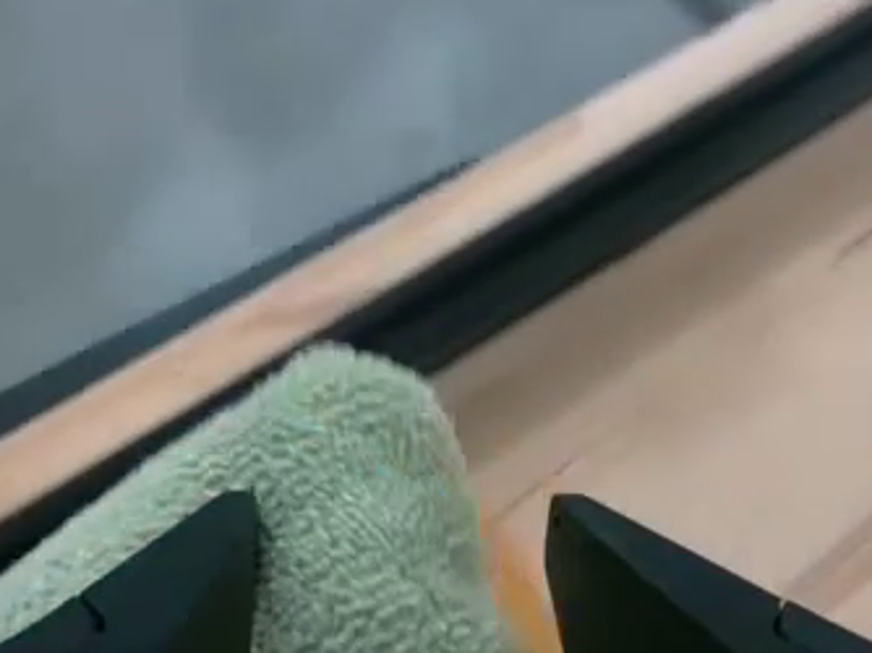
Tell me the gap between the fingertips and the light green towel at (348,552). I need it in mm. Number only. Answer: 13
